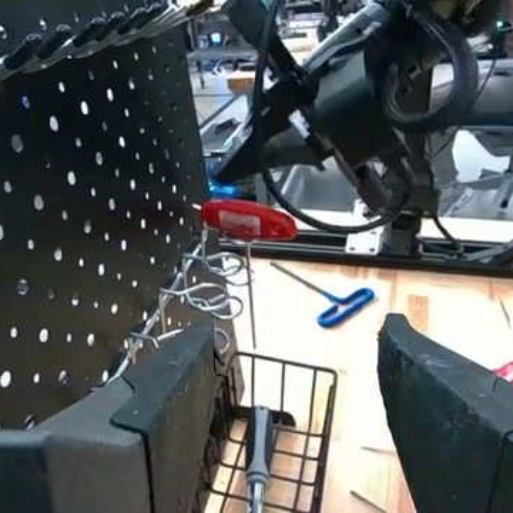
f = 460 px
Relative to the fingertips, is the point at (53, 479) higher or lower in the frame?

Lower.

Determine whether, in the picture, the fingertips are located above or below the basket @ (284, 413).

Above.

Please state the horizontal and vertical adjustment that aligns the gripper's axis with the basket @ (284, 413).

1.6 cm to the right, 25.9 cm down.

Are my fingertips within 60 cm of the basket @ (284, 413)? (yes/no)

Yes.

